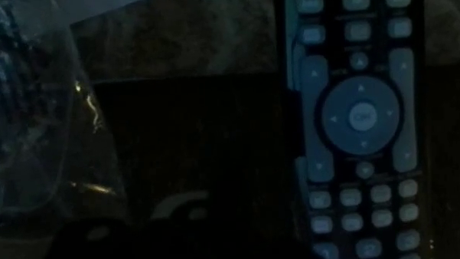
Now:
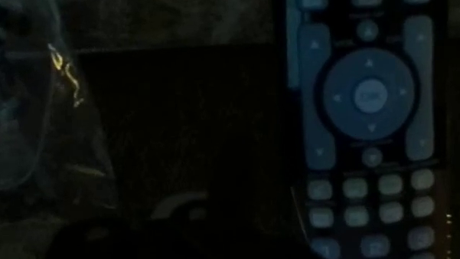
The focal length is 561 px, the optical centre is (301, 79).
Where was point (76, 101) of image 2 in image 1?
[95, 127]
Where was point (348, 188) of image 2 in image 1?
[344, 198]
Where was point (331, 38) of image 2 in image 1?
[328, 68]
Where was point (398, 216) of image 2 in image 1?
[388, 221]
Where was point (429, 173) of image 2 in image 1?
[413, 183]
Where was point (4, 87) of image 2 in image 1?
[37, 115]
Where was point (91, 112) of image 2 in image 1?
[107, 137]
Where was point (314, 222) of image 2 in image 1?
[315, 228]
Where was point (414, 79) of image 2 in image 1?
[399, 101]
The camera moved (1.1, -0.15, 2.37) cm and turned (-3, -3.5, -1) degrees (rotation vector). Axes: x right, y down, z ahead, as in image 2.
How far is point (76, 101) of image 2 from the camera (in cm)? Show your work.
Same point in image 1: (95, 127)
Lens distortion: small
With the camera's turn undone = (95, 127) rotated by (3, 3.5, 1) degrees = (133, 94)
Parallax in x = 133 - 76 = 57 px
Pixels from centre = 133 - 301 = -168 px
Depth = (focal length * move right - pixels from centre * move ahead) / parallax = (561 * 1.1 - (-168) * 2.37) / 57 = (617.1 - (-398.16)) / 57 = 1015.26 / 57 = 17.8 cm
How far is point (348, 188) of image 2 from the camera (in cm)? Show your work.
Same point in image 1: (344, 198)
Lens distortion: small
With the camera's turn undone = (344, 198) rotated by (3, 3.5, 1) degrees = (376, 169)
Parallax in x = 376 - 348 = 28 px
Pixels from centre = 376 - 301 = 75 px
Depth = (focal length * move right - pixels from centre * move ahead) / parallax = (561 * 1.1 - 75 * 2.37) / 28 = (617.1 - 177.75) / 28 = 439.35 / 28 = 15.7 cm
